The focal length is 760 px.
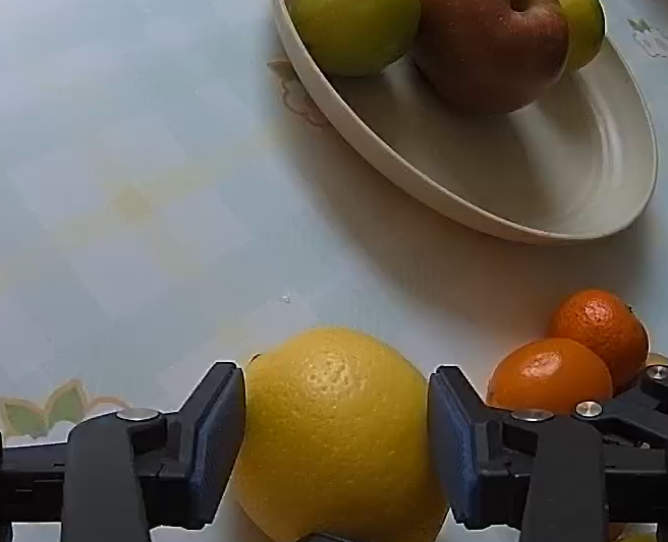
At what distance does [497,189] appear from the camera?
29.8 centimetres

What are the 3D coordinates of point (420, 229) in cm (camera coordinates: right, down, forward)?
(3.1, -1.5, 27.4)

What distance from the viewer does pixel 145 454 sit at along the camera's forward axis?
0.106 meters

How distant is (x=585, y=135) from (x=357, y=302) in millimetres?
167

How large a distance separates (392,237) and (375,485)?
0.432 feet

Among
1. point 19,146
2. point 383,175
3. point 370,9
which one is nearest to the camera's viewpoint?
point 19,146

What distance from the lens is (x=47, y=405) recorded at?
184 millimetres

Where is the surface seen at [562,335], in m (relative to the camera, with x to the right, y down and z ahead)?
(0.080, 0.023, 0.259)

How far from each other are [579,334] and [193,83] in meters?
0.160

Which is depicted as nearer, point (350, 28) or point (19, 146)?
point (19, 146)

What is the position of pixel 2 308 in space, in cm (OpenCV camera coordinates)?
(-8.8, 1.1, 19.0)

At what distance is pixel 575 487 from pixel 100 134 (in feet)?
0.621

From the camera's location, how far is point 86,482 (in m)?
0.086

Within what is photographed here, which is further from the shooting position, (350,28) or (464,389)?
(350,28)

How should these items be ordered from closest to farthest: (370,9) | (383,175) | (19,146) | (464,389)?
(464,389), (19,146), (370,9), (383,175)

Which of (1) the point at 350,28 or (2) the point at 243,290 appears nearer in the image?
(2) the point at 243,290

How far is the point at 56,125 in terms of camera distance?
223 mm

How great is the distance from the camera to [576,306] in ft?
0.851

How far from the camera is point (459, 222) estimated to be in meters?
0.285

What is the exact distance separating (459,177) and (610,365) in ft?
0.305

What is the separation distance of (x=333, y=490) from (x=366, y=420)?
16mm

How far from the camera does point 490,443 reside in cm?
11.2

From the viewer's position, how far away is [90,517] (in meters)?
0.079
